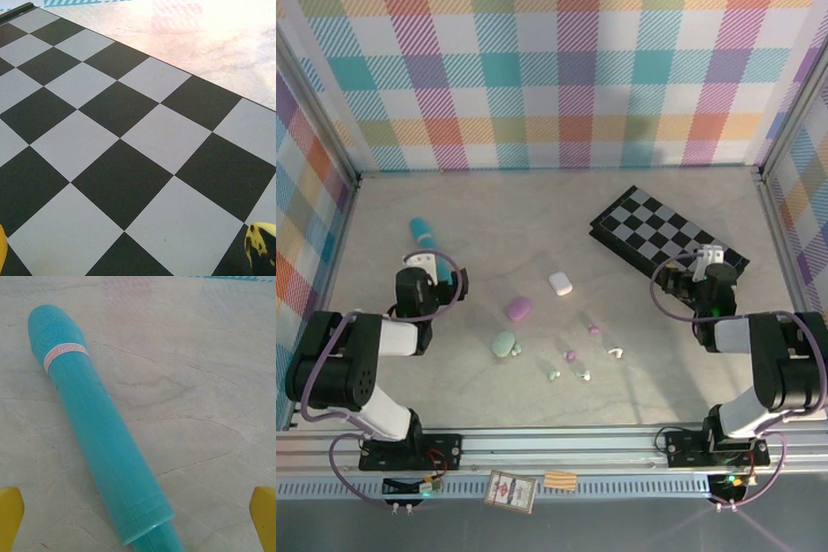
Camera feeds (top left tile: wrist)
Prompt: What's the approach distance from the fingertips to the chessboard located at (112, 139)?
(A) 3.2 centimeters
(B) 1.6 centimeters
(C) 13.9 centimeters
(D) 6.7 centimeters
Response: D

